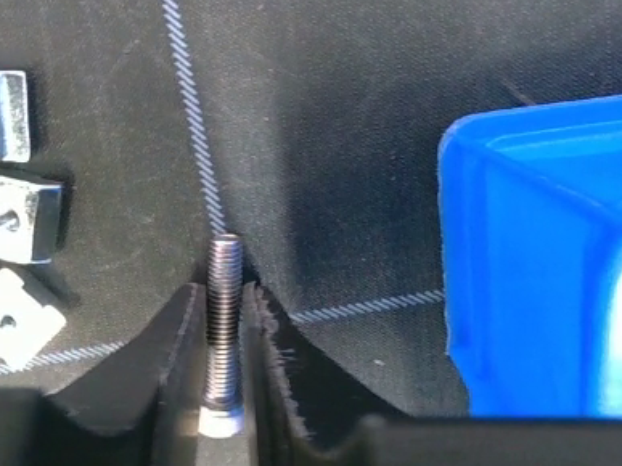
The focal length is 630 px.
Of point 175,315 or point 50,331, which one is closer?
point 175,315

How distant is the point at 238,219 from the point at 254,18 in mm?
44

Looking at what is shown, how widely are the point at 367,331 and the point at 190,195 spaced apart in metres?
0.05

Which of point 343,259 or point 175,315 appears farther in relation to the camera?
point 343,259

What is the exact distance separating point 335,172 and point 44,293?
7.5cm

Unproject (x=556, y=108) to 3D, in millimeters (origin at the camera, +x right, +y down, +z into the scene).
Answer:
(51, -26, 137)

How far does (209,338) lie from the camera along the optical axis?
14.6 cm

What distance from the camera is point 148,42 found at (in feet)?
0.43

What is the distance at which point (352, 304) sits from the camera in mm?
152

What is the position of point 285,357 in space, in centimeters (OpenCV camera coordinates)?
(-0.4, 1.9, 9.9)

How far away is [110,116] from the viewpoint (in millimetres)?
136

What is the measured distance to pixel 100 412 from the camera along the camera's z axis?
7.3 centimetres

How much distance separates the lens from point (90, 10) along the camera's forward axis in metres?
0.13

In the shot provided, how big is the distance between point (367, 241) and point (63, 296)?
7.4 centimetres

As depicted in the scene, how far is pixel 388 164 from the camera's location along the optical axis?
143 millimetres

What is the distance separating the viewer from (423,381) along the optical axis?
15.9cm

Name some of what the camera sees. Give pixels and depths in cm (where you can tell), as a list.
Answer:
- black grid mat (362, 40): 13.5 cm
- single screw (224, 338): 14.6 cm
- blue tray (555, 249)
